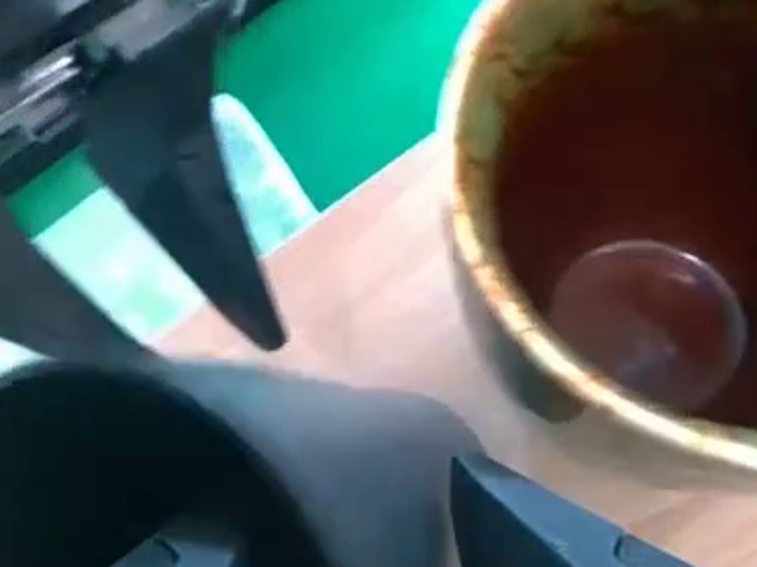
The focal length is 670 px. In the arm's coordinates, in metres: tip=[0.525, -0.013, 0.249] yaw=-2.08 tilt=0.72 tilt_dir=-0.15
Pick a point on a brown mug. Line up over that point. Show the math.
Brown mug: pixel (715, 390)
Where the gripper would land: (483, 543)
Gap right in the image: about 0.072 m
Gap up in the image: about 0.032 m
Image right, in the arm's axes = (cos(yaw), sin(yaw)) = (cos(-2.08), sin(-2.08)) = (-0.487, -0.873)
Image up, in the arm's axes = (-sin(yaw), cos(yaw)) = (0.873, -0.487)
Move = gap right * image right + gap up * image up = 0.072 * (-0.487, -0.873) + 0.032 * (0.873, -0.487) = (-0.007, -0.078) m
Target = tip + move = (0.525, -0.013) + (-0.007, -0.078) = (0.518, -0.091) m
Distance to move = sqrt((-0.007)^2 + (-0.078)^2) = 0.078 m
Lined up before the move (within 0.02 m)? 0.078 >= 0.02, so no
